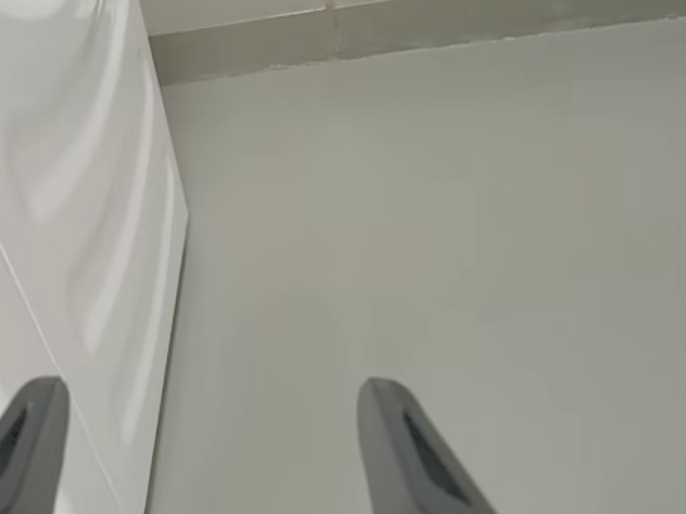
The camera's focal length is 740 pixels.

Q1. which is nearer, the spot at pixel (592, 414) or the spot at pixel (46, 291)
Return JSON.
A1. {"result": "spot at pixel (46, 291)"}

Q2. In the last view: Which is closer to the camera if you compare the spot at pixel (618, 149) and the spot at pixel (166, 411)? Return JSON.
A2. {"result": "spot at pixel (166, 411)"}

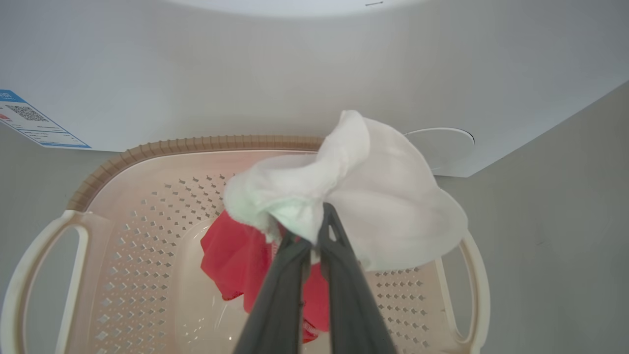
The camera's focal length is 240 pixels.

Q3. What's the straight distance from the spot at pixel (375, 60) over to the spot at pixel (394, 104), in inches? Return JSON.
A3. {"result_in": 2.4}

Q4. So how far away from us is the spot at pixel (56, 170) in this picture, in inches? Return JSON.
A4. {"result_in": 11.8}

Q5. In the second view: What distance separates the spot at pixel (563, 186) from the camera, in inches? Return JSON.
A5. {"result_in": 18.3}

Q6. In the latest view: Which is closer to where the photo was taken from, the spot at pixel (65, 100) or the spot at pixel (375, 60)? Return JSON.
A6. {"result": "spot at pixel (375, 60)"}

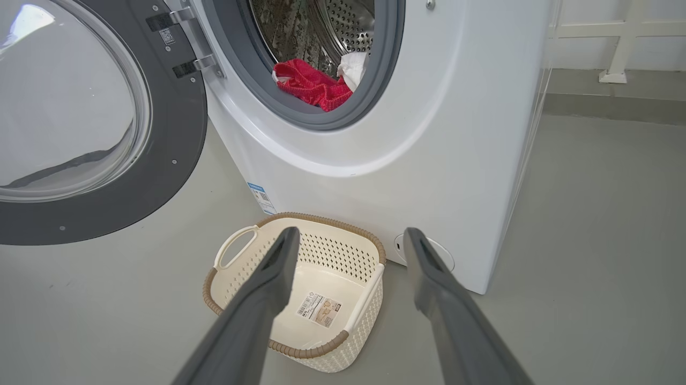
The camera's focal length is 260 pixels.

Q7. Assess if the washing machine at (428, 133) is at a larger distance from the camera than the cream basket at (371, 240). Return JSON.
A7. {"result": false}

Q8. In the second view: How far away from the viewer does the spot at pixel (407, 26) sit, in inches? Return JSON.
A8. {"result_in": 6.4}

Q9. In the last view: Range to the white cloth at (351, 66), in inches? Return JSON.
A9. {"result_in": 15.8}

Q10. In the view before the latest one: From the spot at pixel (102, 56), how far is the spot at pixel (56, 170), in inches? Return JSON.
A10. {"result_in": 8.7}

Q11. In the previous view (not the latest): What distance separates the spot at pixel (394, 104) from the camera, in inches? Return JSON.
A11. {"result_in": 9.3}

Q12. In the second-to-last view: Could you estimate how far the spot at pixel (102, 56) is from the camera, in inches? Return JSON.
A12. {"result_in": 7.3}

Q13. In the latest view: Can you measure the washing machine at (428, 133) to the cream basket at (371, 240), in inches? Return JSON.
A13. {"result_in": 8.2}

